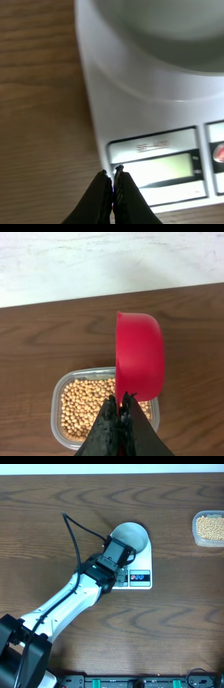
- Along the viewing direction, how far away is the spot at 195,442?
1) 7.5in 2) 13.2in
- 2
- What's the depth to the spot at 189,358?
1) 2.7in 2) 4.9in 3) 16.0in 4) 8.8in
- 3
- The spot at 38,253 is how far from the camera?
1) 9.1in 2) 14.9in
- 2
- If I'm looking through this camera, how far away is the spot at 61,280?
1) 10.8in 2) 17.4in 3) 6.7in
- 2
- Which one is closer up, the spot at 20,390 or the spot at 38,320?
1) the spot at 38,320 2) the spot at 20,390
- 2
